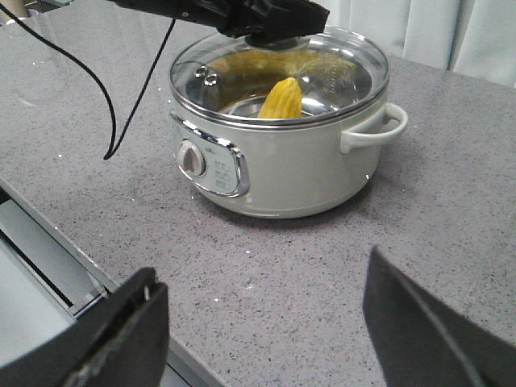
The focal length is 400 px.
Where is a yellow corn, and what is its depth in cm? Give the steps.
Position in the image: (281, 98)
Edges: (266, 97), (301, 97)
Size in the image = 301 - 266 = 35 px
Physical size ~ 4.3 cm
Depth = focal length * physical size / size in the image = 400 * 4.3 / 35 = 49.1 cm
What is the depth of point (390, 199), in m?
0.47
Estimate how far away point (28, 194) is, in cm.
50.8
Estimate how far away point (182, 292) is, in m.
0.39
